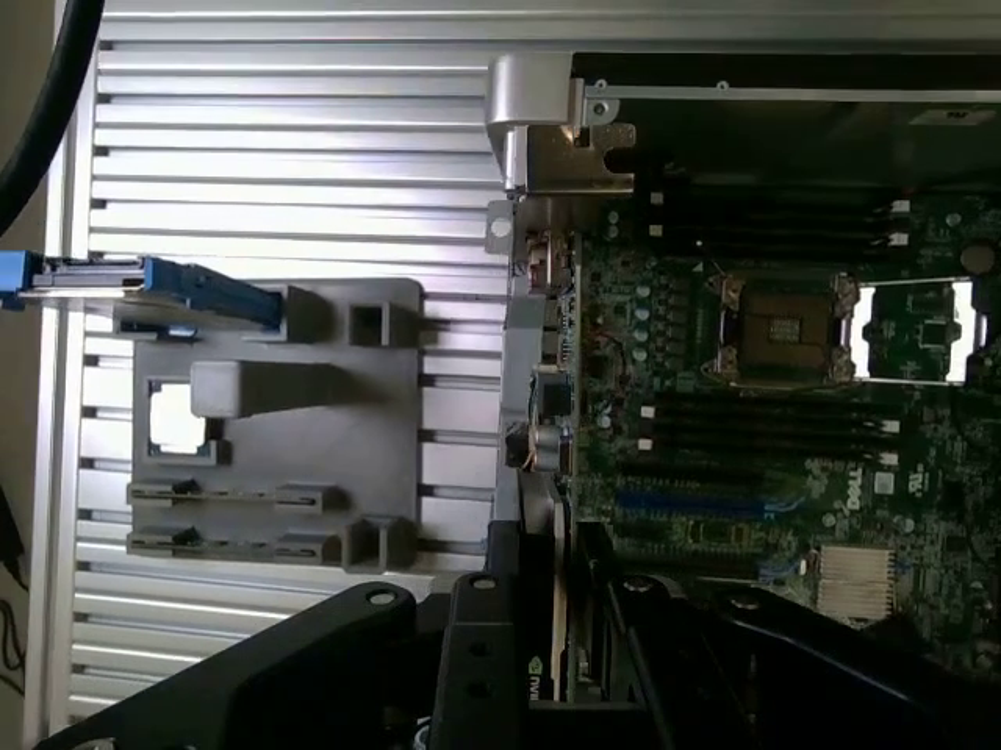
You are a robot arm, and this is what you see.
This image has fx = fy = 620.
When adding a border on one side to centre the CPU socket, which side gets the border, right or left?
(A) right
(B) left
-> A
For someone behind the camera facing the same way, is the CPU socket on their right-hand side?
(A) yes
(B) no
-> A
